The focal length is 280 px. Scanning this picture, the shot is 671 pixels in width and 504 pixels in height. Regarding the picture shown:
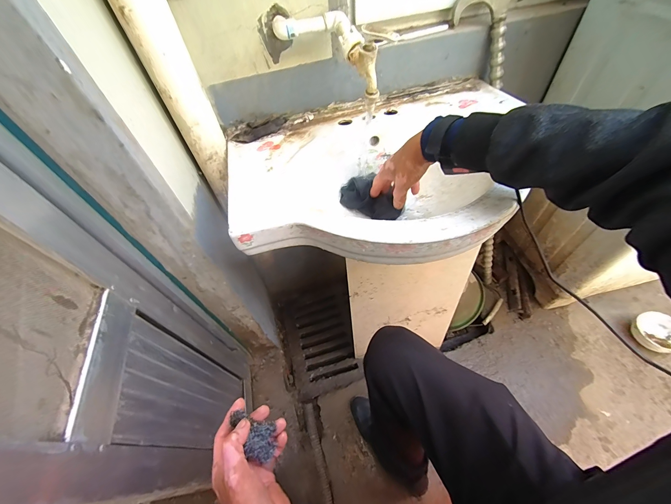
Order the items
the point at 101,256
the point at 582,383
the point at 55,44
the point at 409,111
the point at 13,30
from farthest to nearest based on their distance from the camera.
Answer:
the point at 582,383
the point at 409,111
the point at 101,256
the point at 55,44
the point at 13,30

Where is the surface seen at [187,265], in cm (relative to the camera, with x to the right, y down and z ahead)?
(-28.9, 2.6, 55.6)

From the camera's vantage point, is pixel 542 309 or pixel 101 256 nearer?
pixel 101 256

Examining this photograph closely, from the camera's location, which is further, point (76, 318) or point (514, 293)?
point (514, 293)

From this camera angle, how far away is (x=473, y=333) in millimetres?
1096

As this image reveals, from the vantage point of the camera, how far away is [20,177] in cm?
32.2

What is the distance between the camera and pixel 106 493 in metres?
0.331

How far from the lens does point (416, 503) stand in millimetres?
760

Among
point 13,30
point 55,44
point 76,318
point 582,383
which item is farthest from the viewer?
point 582,383

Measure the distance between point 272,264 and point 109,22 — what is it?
31.39 inches

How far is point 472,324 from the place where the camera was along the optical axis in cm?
105.7

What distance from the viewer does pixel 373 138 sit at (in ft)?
2.005

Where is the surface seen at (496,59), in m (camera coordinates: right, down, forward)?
(0.364, -0.434, 0.641)

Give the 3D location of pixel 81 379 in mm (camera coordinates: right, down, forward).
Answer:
(-304, 153, 341)

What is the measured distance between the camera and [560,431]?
83.7 centimetres

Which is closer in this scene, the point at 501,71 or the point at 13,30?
the point at 13,30

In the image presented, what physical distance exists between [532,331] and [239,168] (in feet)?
3.592

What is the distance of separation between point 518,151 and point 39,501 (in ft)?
1.959

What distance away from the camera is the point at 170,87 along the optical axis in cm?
47.6

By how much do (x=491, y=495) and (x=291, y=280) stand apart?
0.890 meters

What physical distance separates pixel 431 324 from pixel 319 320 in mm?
479

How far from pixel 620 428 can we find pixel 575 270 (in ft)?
1.578

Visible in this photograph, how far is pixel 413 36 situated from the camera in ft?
2.001
